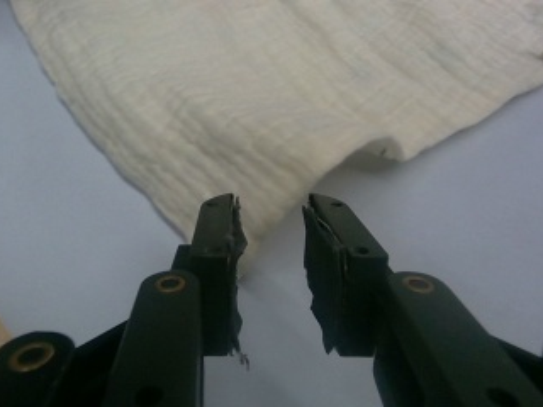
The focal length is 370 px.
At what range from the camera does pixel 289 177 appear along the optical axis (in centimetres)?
13.4

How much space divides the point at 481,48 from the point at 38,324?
25.6 cm

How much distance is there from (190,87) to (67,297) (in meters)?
0.112

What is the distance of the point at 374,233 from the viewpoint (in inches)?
6.35

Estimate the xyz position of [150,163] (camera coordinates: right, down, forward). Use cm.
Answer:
(-5.6, -1.9, 16.7)

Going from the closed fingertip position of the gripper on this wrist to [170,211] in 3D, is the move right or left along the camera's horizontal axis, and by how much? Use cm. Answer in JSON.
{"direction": "left", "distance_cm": 4.4}

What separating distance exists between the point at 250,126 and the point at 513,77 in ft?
0.477

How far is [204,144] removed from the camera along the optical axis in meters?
0.162

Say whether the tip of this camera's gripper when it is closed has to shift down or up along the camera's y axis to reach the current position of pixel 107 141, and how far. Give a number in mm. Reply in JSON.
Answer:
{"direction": "up", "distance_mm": 37}

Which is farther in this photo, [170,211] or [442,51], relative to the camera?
[442,51]

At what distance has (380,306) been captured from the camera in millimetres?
72

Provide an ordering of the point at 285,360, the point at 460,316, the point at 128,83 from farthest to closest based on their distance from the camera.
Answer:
the point at 128,83
the point at 285,360
the point at 460,316

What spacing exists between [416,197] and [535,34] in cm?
13.0

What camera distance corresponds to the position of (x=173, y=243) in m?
0.159

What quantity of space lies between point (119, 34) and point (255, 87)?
0.288ft

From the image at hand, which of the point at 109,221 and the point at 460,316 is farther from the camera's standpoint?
the point at 109,221

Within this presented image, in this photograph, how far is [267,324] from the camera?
147 mm

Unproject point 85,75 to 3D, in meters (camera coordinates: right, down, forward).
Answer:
(-0.099, -0.068, 0.187)

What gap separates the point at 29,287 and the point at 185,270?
0.114m

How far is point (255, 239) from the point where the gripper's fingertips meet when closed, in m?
0.028

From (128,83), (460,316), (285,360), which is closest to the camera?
(460,316)

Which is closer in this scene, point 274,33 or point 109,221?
point 109,221

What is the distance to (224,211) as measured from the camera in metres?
0.095

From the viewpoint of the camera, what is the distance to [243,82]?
0.622 ft

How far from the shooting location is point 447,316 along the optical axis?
0.064 meters

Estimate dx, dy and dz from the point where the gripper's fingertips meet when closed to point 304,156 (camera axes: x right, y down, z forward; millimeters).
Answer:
(12, -23, 20)

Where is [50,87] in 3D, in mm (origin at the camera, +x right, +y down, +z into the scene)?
(-120, -63, 189)
